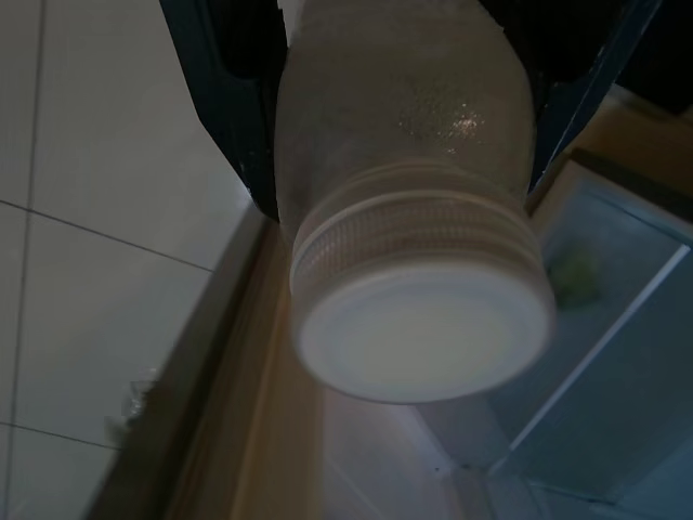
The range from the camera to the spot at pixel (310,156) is 3 inches.
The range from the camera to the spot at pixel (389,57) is 3 inches.
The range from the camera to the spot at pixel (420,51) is 3 inches.
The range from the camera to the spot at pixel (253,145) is 3 inches.
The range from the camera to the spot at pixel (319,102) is 3 inches.
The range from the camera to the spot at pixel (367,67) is 3 inches.
